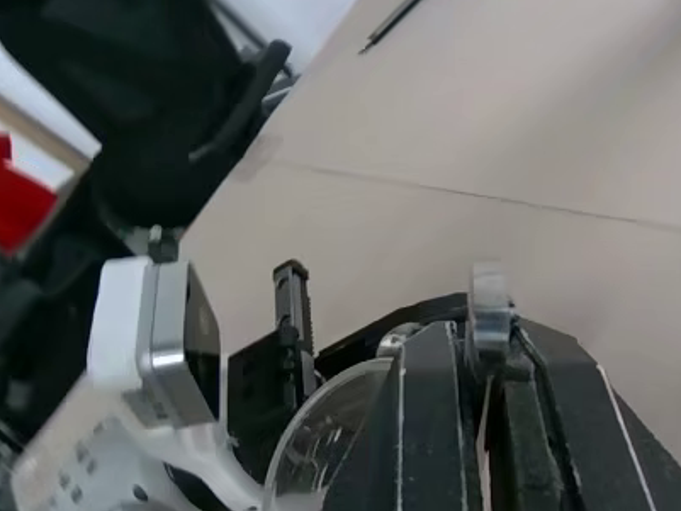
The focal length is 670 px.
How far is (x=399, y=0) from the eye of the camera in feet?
2.260

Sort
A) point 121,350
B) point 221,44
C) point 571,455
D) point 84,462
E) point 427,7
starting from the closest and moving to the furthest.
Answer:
1. point 571,455
2. point 121,350
3. point 84,462
4. point 427,7
5. point 221,44

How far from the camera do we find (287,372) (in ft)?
0.797

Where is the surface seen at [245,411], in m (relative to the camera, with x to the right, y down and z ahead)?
(-0.034, 0.056, 0.245)

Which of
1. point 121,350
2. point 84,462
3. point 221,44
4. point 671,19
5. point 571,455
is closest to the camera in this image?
point 571,455

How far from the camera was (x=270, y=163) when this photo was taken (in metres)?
0.681

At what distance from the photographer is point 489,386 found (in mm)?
77

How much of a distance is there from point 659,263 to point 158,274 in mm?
203

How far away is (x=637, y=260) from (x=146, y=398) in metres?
0.210

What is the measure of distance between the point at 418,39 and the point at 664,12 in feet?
0.839

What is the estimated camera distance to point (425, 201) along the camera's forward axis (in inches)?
17.09

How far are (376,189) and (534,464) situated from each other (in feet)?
1.414

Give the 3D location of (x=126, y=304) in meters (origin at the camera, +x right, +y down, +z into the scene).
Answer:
(-0.064, 0.015, 0.210)

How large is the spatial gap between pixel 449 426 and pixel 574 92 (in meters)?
0.367

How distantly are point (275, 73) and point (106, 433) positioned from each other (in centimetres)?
83.2

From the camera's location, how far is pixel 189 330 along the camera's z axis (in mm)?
209

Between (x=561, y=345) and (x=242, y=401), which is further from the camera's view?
(x=242, y=401)

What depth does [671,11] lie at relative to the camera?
0.375 metres

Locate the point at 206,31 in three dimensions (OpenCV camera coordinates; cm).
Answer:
(-20.7, -35.1, 110.2)

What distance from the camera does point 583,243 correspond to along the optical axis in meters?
0.316

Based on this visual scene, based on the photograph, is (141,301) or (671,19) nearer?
(141,301)

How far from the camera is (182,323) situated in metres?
0.205
